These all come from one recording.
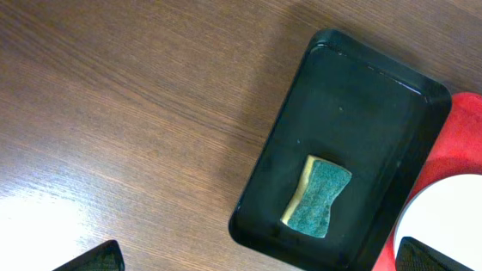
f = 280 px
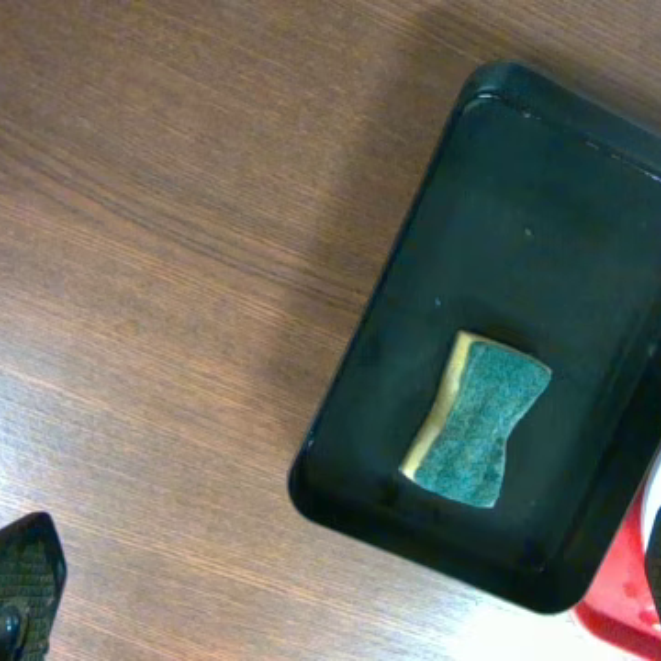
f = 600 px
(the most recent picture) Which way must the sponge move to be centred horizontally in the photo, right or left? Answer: Left
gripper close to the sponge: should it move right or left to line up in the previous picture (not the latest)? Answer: Right
